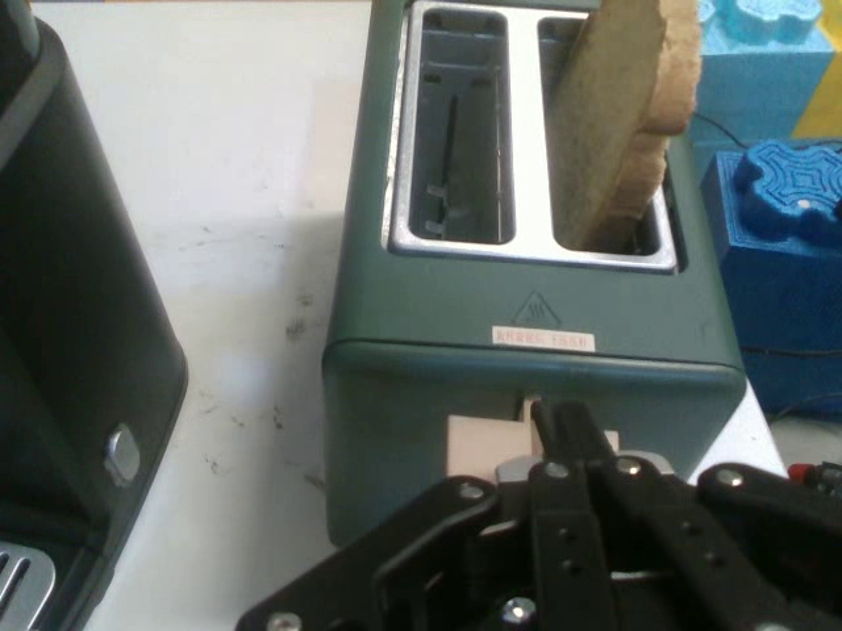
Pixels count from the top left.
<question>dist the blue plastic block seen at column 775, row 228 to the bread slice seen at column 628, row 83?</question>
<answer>approx 64.4 cm</answer>
